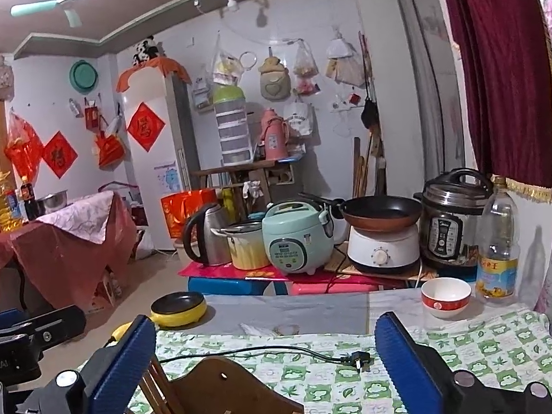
**Question:** For someone standing across from the camera and looking straight back at it, is the steel pressure cooker at column 453, row 203 to the left or right of the pale green rice cooker at column 298, row 231?
**Answer:** Left

**Question:** Putting the steel pressure cooker at column 453, row 203 into the spot the pale green rice cooker at column 298, row 231 currently occupies means moving it which way in the image, right or left?
**Answer:** Left

